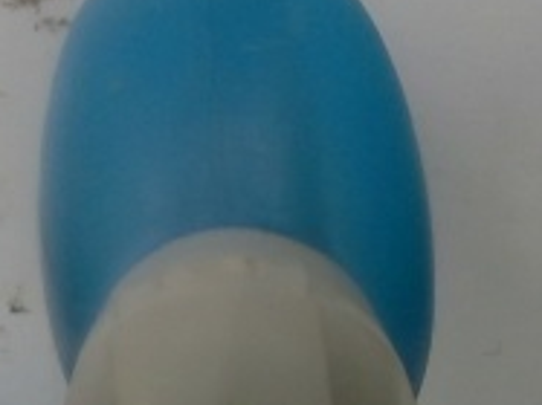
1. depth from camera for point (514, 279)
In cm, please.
26.2 cm
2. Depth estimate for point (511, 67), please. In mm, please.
239 mm
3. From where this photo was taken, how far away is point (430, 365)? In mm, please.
271 mm
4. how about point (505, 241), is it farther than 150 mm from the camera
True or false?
true
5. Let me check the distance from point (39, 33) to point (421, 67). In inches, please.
5.5 in
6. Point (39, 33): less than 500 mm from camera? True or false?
true
